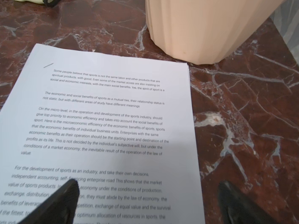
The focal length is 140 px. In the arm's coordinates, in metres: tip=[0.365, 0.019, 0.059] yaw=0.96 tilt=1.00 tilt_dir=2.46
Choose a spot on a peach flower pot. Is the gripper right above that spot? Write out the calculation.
Peach flower pot: at (212, 15)
Going straight down, the gripper lands at: (142, 188)
Gap right in the picture ≈ 0.061 m
Gap up in the picture ≈ 0.141 m
Picture right, in the arm's axes = (cos(yaw), sin(yaw)) = (cos(0.96), sin(0.96)) = (0.574, 0.819)
Picture up, in the arm's axes = (-sin(yaw), cos(yaw)) = (-0.819, 0.574)
Move = gap right * picture right + gap up * picture up = 0.061 * (0.574, 0.819) + 0.141 * (-0.819, 0.574) = (-0.080, 0.131) m
Goal = tip + move = (0.365, 0.019) + (-0.080, 0.131) = (0.285, 0.150) m
Distance to move = sqrt((-0.080)^2 + 0.131^2) = 0.153 m
Lined up (within 0.02 m)? 0.153 >= 0.02, so no
